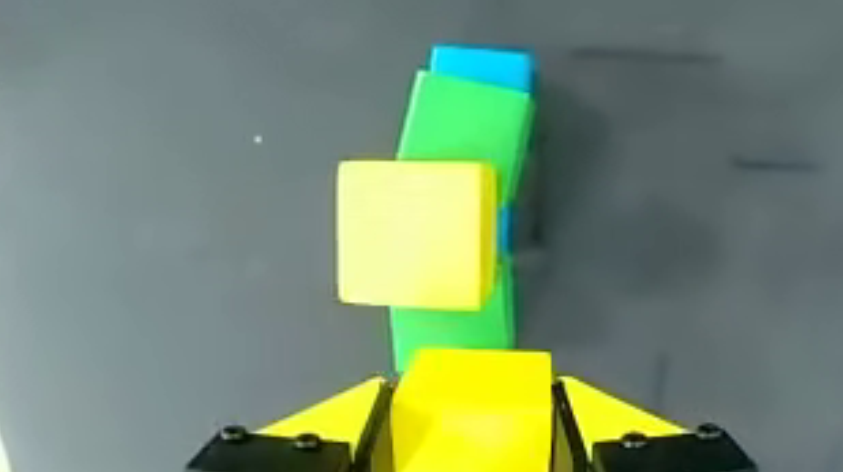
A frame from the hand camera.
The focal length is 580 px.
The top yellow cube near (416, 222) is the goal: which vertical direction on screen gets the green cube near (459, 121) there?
Down.

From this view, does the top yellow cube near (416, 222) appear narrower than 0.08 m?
Yes.

